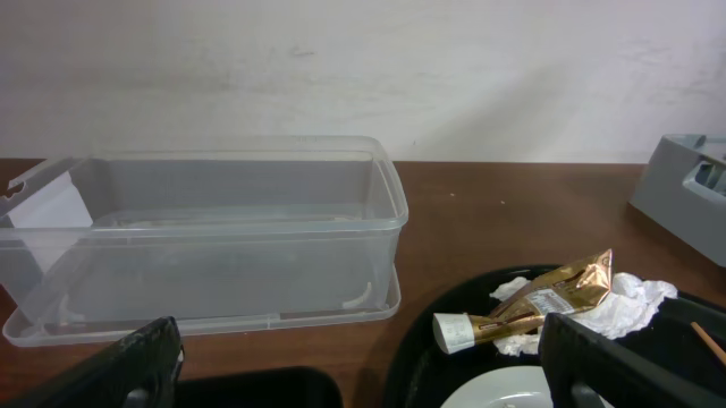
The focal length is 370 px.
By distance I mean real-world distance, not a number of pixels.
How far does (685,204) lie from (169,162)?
0.63 metres

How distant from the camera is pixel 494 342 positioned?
0.930 ft

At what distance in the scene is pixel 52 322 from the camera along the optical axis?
298 mm

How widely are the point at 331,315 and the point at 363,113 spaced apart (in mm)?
369

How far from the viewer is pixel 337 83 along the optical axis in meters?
0.57

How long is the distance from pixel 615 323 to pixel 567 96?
1.398 feet

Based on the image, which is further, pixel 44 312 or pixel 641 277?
pixel 641 277

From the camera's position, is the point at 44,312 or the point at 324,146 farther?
the point at 324,146

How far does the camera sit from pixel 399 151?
2.076 feet

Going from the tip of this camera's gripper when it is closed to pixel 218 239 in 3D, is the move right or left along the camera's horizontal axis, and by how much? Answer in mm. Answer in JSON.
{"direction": "left", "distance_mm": 103}

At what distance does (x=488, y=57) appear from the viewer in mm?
566

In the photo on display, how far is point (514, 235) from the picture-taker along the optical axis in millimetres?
455

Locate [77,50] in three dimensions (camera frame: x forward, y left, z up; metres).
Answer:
(0.519, 0.407, 0.221)

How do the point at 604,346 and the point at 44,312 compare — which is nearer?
the point at 604,346

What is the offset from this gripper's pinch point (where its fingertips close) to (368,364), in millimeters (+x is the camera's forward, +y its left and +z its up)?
(189, -5, -89)

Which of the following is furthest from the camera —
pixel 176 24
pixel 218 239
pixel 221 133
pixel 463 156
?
pixel 463 156

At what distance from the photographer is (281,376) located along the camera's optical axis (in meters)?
0.24

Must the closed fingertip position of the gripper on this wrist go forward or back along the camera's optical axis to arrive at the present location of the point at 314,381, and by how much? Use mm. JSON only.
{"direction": "forward", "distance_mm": 141}

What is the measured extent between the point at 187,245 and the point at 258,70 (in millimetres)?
369

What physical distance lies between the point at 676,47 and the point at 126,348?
797 millimetres

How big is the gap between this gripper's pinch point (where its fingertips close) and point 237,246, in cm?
19.8

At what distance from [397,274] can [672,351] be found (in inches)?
9.46

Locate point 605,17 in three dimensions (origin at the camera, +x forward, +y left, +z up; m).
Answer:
(0.551, -0.366, 0.284)

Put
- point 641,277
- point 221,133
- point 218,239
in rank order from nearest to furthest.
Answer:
point 218,239 < point 641,277 < point 221,133

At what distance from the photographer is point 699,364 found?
295 millimetres

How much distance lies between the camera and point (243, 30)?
20.57 inches

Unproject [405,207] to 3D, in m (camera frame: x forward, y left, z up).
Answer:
(0.286, -0.033, -0.002)
